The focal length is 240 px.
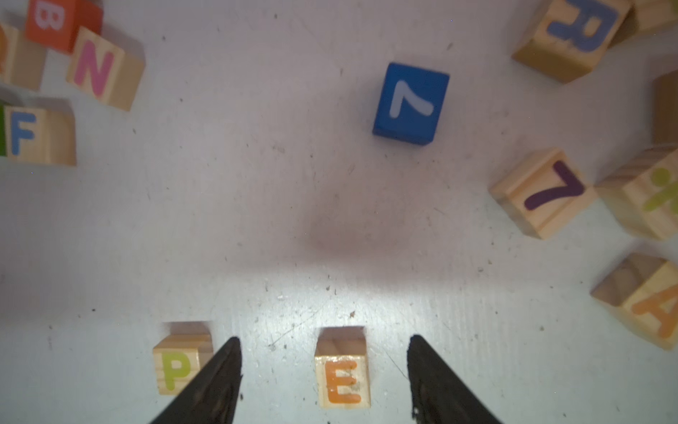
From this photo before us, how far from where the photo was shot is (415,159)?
13.7cm

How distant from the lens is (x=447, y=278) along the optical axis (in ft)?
0.465

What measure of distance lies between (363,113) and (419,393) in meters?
0.123

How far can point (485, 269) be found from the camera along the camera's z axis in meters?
0.140

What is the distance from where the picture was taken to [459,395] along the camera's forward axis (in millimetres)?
66

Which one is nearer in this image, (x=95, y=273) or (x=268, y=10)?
(x=268, y=10)

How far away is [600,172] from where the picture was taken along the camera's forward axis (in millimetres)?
132

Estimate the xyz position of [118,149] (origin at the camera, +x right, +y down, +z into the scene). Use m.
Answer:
(-0.141, -0.037, 0.148)

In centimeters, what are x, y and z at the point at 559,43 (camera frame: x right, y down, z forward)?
(10.1, -7.2, 11.5)

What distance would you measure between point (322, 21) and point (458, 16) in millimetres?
72

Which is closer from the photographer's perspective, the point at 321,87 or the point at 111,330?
the point at 321,87

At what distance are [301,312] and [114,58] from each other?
0.173 m

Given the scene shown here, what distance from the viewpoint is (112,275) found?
0.156 m

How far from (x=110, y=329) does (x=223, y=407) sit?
0.146 metres

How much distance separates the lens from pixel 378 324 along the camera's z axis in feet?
0.483

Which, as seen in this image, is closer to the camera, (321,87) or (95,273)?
(321,87)

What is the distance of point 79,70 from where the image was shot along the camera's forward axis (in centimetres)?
13.1

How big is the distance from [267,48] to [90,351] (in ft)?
0.741

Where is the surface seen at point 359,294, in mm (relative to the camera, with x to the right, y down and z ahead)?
(12, 46, 146)

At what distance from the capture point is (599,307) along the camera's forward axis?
5.41 inches

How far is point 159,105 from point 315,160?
0.333 ft
